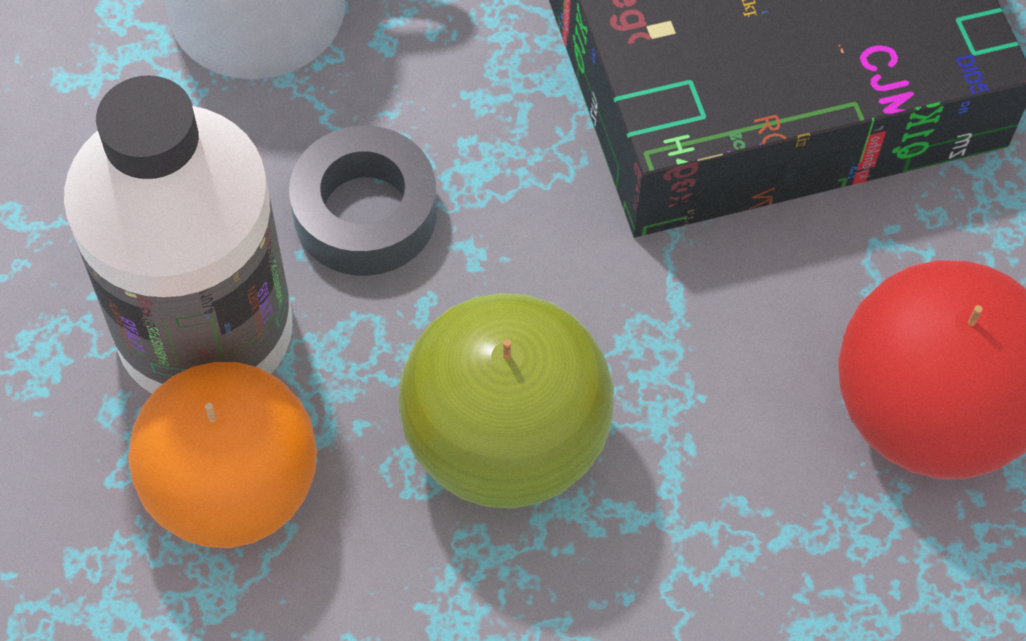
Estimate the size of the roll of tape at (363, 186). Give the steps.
True size ≈ 5.8 cm
Edges: (363, 126), (363, 275)
Apparent size = 275 − 126 = 149 px
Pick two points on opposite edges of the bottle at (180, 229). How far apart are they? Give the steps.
True size ≈ 6.4 cm
Edges: (78, 249), (272, 212)
Apparent size = √((272 − 78)² + (249 − 212)²) = 197 px
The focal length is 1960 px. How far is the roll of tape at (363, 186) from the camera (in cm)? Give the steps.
Depth = focal length × true size / apparent size = 1960 × 5.8 / 149 = 76.3 cm
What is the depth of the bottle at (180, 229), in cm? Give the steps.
Depth = focal length × true size / apparent size = 1960 × 6.4 / 197 = 63.7 cm
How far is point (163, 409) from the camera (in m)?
0.65
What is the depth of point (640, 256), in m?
0.75
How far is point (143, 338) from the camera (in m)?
0.67
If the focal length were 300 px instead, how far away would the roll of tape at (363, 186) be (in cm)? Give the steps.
Depth = focal length × true size / apparent size = 300 × 5.8 / 149 = 11.7 cm
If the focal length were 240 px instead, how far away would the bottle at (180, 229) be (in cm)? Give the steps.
Depth = focal length × true size / apparent size = 240 × 6.4 / 197 = 7.8 cm
